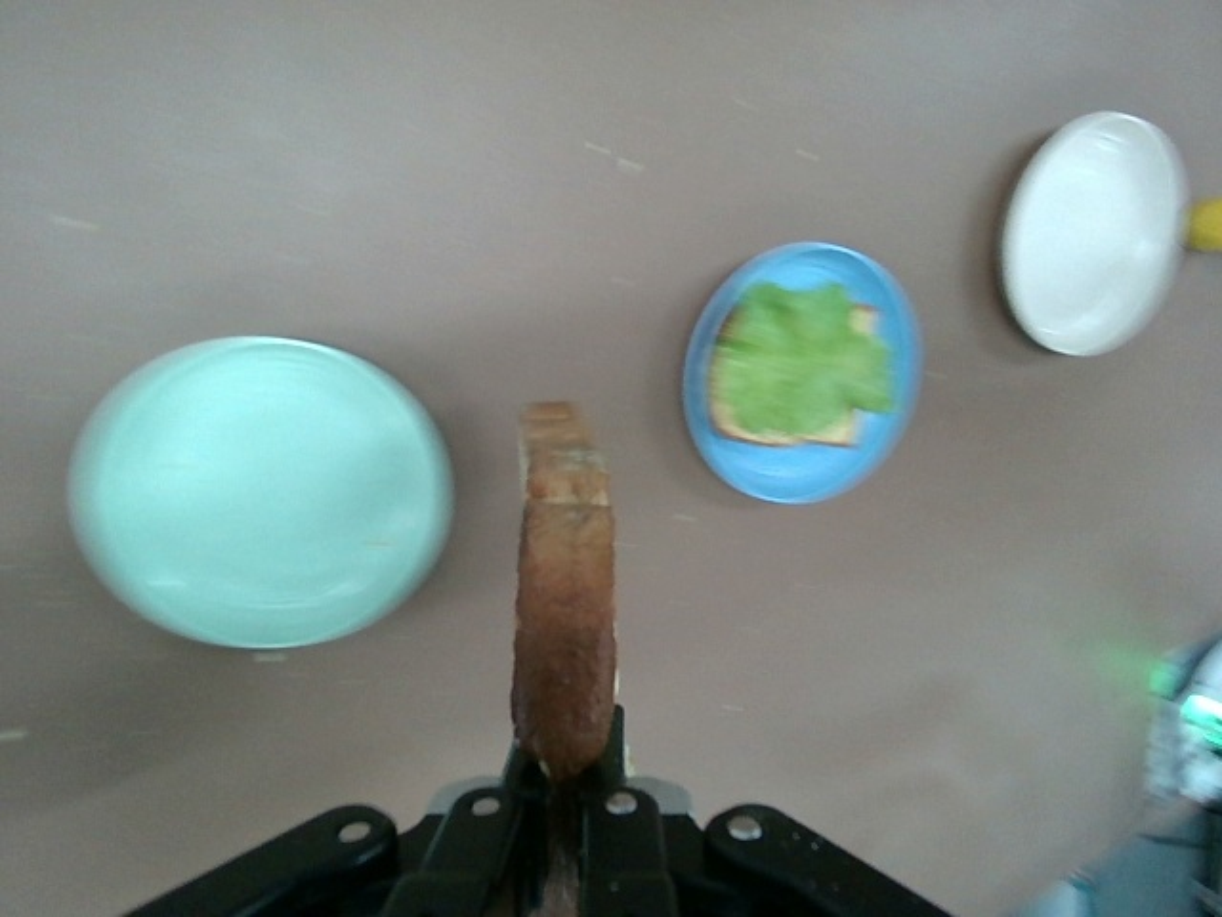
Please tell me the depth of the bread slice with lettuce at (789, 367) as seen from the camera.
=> 54.8 centimetres.
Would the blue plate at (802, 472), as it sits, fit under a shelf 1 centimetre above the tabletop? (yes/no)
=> No.
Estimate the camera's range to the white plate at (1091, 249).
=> 64.7 centimetres.
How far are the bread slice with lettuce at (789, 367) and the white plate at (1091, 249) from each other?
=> 32.9 centimetres.
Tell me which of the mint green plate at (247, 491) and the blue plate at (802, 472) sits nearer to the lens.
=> The mint green plate.
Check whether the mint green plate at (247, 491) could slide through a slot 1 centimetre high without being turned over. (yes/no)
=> No.
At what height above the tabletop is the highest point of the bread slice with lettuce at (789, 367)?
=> 3.6 centimetres.
